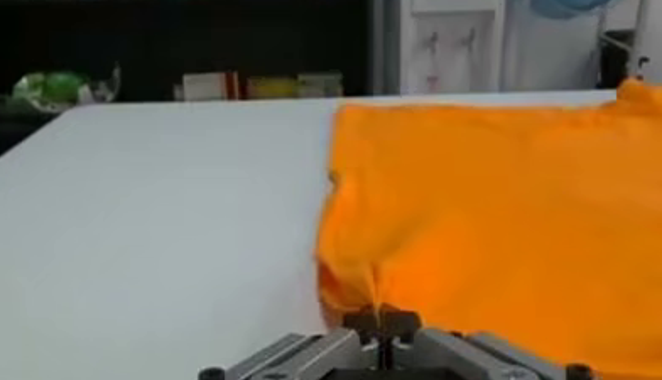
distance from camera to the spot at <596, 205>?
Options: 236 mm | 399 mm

399 mm

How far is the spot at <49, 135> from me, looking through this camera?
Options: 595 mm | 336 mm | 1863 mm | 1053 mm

595 mm

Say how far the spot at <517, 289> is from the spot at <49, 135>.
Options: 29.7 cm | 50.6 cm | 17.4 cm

50.6 cm

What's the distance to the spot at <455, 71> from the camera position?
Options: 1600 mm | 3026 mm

1600 mm

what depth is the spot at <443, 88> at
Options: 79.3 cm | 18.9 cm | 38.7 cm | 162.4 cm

162.4 cm

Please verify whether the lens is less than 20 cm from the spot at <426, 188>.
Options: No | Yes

No

